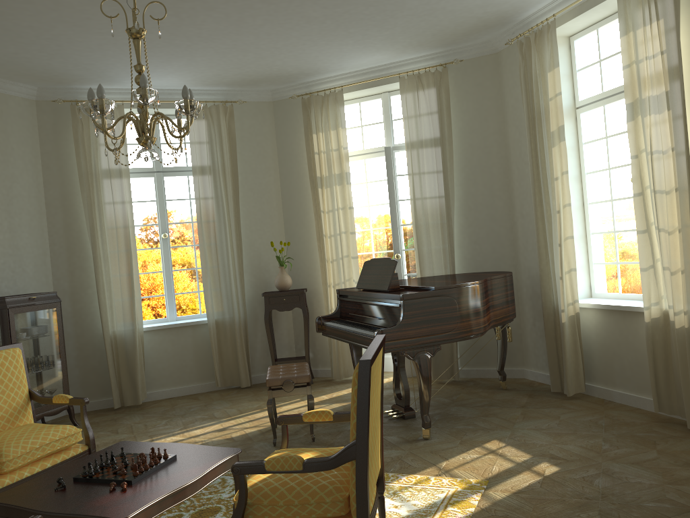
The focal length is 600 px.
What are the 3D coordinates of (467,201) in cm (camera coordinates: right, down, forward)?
(135, -63, 658)

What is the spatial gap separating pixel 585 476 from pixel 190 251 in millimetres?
5276

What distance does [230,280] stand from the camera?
23.2ft

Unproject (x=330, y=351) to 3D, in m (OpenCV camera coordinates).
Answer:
(-0.17, 1.10, 7.17)

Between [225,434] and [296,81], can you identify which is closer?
[225,434]

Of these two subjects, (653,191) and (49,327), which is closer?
(653,191)

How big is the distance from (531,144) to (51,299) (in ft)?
16.2

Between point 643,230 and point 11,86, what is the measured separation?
6.24m

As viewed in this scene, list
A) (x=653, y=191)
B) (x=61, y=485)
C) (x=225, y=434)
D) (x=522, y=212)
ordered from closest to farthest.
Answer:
1. (x=61, y=485)
2. (x=653, y=191)
3. (x=225, y=434)
4. (x=522, y=212)

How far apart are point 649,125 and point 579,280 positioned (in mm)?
1788

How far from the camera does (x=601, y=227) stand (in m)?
5.64

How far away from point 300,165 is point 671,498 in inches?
210

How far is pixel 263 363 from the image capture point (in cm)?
742

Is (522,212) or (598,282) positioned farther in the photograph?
(522,212)

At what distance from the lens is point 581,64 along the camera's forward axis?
18.7ft

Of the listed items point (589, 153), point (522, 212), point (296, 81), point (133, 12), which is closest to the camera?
point (133, 12)

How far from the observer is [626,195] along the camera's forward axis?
534cm

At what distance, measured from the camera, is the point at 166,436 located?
543cm

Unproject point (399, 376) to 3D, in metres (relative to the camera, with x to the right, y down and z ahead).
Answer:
(0.49, 1.05, 5.34)

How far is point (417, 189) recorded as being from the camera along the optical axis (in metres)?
6.58

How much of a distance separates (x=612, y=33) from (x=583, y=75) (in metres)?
0.47

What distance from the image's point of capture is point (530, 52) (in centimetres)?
566

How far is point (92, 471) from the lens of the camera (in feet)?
9.85
